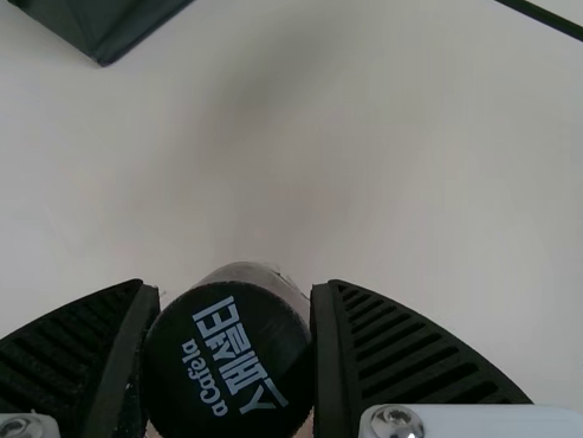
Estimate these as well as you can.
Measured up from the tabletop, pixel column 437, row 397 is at 0.213 meters.
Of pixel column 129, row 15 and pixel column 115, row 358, pixel column 129, row 15 is lower.
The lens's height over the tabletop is 0.298 meters.
